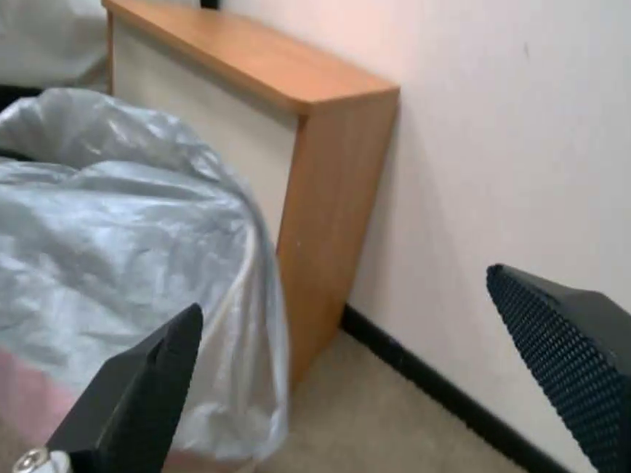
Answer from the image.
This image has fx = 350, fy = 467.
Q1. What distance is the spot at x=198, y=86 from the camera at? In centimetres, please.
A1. about 47.2 cm

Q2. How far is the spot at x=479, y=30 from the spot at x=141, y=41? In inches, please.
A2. about 20.9 in

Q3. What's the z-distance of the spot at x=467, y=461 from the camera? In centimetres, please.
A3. about 69.4 cm

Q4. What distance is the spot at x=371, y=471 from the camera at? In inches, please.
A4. about 25.1 in

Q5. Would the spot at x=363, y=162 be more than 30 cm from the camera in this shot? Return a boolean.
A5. true

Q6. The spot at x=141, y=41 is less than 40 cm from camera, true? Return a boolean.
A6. false

